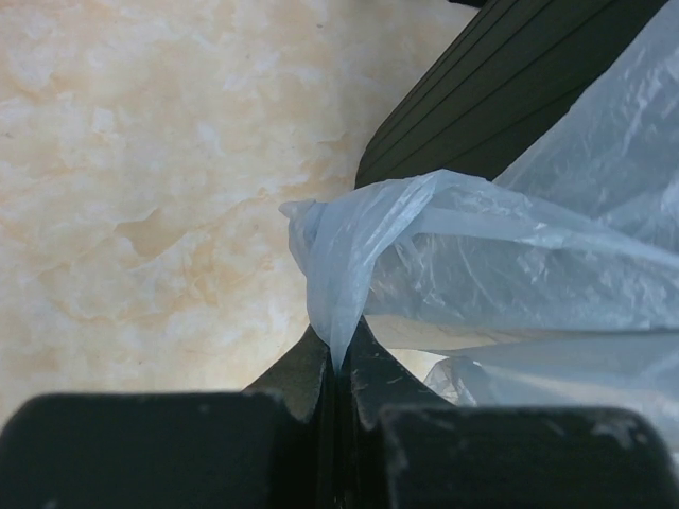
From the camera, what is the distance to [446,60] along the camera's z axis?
8.97 inches

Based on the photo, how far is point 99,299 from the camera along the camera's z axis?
0.933 ft

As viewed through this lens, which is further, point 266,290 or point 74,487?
point 266,290

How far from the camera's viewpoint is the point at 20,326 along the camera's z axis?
10.62 inches

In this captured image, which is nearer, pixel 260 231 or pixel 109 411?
pixel 109 411

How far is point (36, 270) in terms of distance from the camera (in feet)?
0.902

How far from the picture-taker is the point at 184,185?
1.009 ft

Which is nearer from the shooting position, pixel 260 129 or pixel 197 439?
pixel 197 439

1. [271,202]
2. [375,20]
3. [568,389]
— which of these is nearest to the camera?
[568,389]

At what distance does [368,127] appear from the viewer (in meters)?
0.356

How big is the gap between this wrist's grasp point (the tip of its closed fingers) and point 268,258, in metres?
0.180

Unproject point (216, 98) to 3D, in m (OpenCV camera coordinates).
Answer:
(-0.086, -0.109, 0.320)

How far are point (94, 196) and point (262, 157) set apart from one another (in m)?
0.112

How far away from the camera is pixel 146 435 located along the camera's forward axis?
0.034 metres

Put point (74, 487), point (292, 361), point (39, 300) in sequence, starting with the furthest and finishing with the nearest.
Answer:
point (39, 300), point (292, 361), point (74, 487)

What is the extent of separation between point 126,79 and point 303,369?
28.3cm

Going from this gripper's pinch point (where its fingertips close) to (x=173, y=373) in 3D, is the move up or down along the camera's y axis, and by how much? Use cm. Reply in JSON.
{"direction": "down", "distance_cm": 5.7}

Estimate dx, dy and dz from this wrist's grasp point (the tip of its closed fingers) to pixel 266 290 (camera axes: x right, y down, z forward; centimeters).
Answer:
(-5.1, 0.5, 16.9)

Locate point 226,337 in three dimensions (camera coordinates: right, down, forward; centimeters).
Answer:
(-7.6, 5.6, 30.7)

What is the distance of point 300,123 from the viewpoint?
0.338 m

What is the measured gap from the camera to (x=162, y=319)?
295 mm

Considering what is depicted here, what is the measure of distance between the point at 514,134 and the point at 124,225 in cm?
24.1

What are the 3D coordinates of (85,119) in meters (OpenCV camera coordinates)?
(-0.163, -0.087, 0.292)

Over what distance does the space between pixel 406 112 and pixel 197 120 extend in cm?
14.5

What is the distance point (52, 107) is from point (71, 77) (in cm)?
2.3

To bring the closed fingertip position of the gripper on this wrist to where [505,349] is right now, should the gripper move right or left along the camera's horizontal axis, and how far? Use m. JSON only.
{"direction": "right", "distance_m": 0.055}
